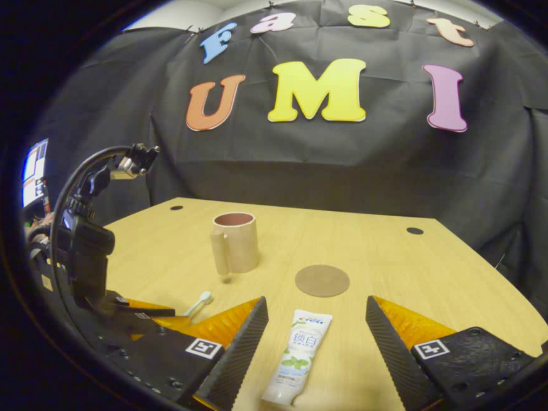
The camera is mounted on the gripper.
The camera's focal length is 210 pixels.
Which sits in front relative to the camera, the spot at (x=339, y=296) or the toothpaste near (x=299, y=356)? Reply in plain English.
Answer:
In this photo, of the spot at (x=339, y=296) and the toothpaste near (x=299, y=356), the one closer to the camera is the toothpaste near (x=299, y=356).
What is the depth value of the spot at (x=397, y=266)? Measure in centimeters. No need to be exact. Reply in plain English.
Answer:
From the viewpoint of this photo, the spot at (x=397, y=266) is 33 cm away.
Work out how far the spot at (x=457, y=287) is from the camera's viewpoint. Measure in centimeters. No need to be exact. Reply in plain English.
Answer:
The spot at (x=457, y=287) is at a depth of 22 cm.
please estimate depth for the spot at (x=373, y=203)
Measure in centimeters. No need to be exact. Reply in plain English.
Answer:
From where the picture was taken, the spot at (x=373, y=203) is about 62 cm away.
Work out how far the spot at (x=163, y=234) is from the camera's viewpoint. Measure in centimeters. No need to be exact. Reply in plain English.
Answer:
The image puts the spot at (x=163, y=234) at a depth of 51 cm.
